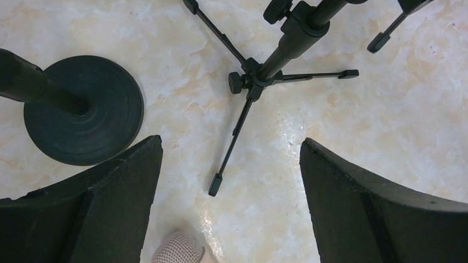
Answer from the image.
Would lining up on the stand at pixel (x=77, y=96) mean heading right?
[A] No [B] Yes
A
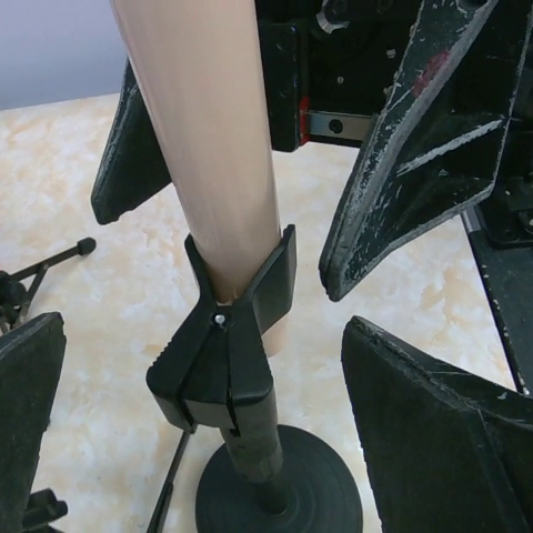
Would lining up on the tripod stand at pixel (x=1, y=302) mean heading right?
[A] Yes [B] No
B
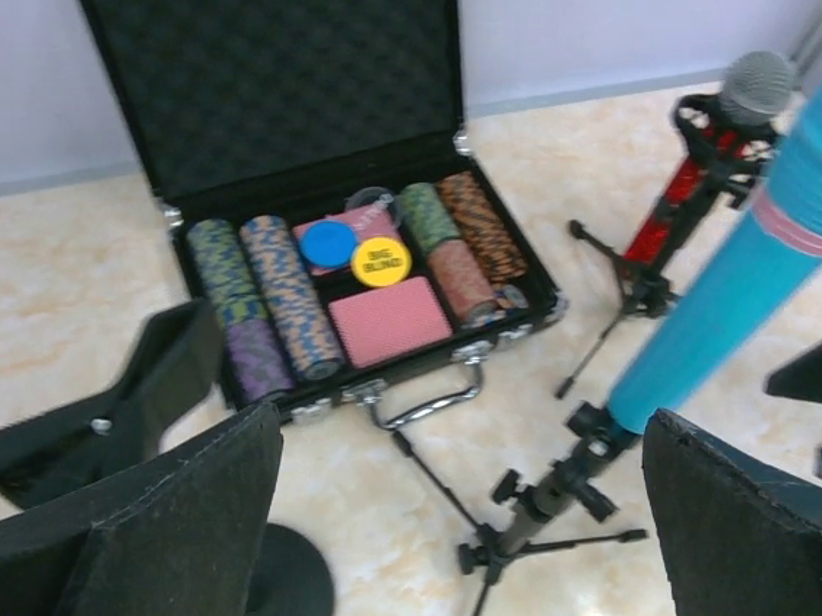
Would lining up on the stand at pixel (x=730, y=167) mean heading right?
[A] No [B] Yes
B
